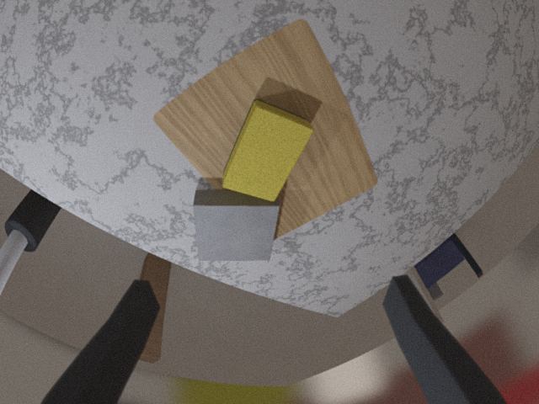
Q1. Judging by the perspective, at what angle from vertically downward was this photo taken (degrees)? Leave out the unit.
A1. 39

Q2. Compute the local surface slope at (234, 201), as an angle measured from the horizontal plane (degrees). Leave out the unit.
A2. 88

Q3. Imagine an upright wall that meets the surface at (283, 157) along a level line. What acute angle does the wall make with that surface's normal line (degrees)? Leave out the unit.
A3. 0

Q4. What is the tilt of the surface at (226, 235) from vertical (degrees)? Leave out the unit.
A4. 90

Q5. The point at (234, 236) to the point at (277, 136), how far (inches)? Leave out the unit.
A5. 6

